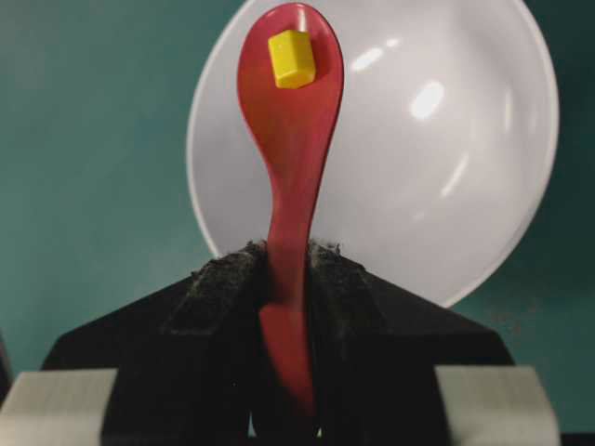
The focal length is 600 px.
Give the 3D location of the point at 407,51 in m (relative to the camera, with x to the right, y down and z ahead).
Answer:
(0.049, -0.078, 0.261)

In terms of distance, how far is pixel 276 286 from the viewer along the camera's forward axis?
152mm

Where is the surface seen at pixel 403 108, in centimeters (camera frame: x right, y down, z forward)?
(4.9, -5.5, 26.9)

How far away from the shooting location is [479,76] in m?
0.236

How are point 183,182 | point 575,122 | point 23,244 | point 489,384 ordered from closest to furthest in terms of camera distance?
1. point 489,384
2. point 575,122
3. point 183,182
4. point 23,244

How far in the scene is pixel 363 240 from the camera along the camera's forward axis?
27.5 centimetres

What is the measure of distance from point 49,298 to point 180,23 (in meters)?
0.202

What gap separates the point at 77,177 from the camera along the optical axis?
1.312ft

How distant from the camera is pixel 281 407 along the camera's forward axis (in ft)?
0.458

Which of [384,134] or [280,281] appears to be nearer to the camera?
[280,281]

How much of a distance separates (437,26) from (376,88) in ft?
0.136

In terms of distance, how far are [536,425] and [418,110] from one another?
0.212 metres

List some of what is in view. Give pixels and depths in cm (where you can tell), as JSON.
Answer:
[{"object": "spoon", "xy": [292, 139]}, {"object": "block", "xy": [292, 58]}, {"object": "bowl", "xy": [437, 157], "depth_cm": 26.2}]

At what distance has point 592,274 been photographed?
243 mm

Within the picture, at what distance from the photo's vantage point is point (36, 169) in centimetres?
42.1

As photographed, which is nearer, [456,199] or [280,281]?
[280,281]

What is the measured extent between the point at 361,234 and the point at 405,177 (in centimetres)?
3.3

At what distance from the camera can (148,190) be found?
0.367m
